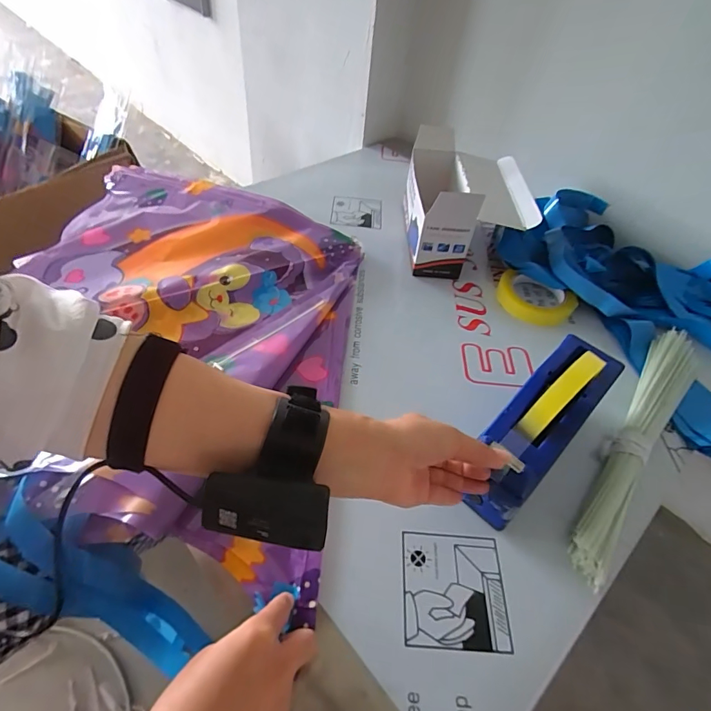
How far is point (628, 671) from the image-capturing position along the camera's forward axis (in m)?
0.764

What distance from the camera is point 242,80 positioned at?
53.03 inches

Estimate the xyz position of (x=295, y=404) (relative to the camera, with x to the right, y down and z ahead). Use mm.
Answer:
(-39, 32, 276)

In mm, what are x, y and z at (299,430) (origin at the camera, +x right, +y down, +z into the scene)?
(-35, 46, 262)

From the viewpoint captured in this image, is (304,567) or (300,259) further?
(300,259)

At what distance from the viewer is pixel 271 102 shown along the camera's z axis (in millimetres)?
1322

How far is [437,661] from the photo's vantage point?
13.60 inches

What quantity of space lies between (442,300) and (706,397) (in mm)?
367

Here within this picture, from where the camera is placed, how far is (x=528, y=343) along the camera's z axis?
1.921 ft

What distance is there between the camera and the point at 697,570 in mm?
851

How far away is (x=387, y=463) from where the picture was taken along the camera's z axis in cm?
28.6

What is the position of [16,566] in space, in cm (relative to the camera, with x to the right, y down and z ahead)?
(-29.1, 18.1, 36.5)

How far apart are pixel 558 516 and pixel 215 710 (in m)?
0.346

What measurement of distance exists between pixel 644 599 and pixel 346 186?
0.950 meters

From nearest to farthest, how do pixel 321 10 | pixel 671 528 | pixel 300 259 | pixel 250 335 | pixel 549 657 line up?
pixel 549 657 → pixel 250 335 → pixel 300 259 → pixel 671 528 → pixel 321 10

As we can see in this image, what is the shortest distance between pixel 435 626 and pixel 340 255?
1.607ft

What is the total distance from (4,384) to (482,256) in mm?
680

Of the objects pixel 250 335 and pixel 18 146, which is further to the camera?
pixel 18 146

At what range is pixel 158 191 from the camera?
2.569ft

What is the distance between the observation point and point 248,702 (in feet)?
0.817

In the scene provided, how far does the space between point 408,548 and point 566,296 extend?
1.484 ft

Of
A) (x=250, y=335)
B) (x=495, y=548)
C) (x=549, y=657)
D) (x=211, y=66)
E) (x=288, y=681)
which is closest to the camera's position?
(x=288, y=681)

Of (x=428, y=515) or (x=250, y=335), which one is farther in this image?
(x=250, y=335)
